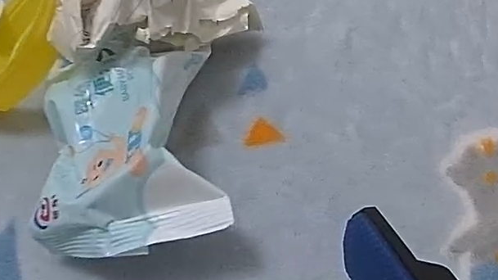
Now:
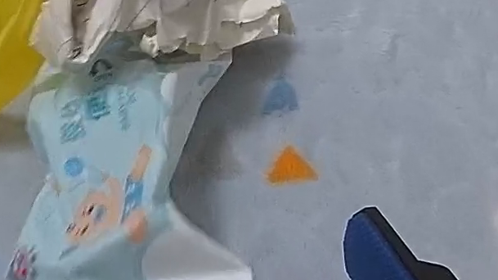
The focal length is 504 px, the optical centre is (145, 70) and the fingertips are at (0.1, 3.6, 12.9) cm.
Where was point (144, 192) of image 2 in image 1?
[142, 138]
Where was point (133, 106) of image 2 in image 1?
[132, 81]
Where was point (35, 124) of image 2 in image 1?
[52, 104]
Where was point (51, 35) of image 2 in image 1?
[65, 30]
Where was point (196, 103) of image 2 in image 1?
[183, 84]
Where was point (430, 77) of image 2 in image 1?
[381, 60]
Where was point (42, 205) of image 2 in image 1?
[59, 168]
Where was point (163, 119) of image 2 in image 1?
[155, 88]
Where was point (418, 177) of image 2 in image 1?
[372, 136]
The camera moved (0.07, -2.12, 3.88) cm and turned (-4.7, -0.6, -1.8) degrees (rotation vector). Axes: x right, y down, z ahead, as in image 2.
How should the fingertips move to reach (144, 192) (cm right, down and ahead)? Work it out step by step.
Match in image 1: (142, 138)
Lens distortion: small
Without the rotation = (142, 138) rotated by (4.7, 0.6, 1.8) degrees = (146, 96)
Shift in y = 96 − 192 = -96 px
Pixels from centre = 96 − 70 = 26 px
Depth = (focal length × move down − pixels from centre × move ahead) / shift = (504 × (-2.12) − 26 × 3.88) / (-96) = (-1068.48 − 100.88) / (-96) = -1169.36 / (-96) = 12.2 cm
Right of the camera = (x − centre x) × depth / focal length = (144 − 145) × 12.2 / 504 = 0.0 cm
Down from the camera = (y − centre y) × depth / focal length = (192 − 70) × 12.2 / 504 = 3.0 cm
From the fingertips = (right, down, depth) − fingertips = (0.0, 3.0, 12.2) − (0.1, 3.6, 12.9) = (-0.1, -0.6, -0.7) cm
Between the fingers? yes
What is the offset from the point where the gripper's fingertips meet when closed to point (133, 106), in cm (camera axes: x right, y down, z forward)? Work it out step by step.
Match in image 1: (132, 81)
Lens distortion: small
Without the rotation = (132, 81) rotated by (4.7, 0.6, 1.8) degrees = (138, 39)
Shift in y = 39 − 106 = -67 px
Pixels from centre = 39 − 70 = -31 px
Depth = (focal length × move down − pixels from centre × move ahead) / shift = (504 × (-2.12) − (-31) × 3.88) / (-67) = (-1068.48 − (-120.28)) / (-67) = -948.2 / (-67) = 14.2 cm
Right of the camera = (x − centre x) × depth / focal length = (133 − 145) × 14.2 / 504 = -0.3 cm
Down from the camera = (y − centre y) × depth / focal length = (106 − 70) × 14.2 / 504 = 1.0 cm
From the fingertips = (right, down, depth) − fingertips = (-0.3, 1.0, 14.2) − (0.1, 3.6, 12.9) = (-0.4, -2.6, 1.3) cm
Between the fingers? no
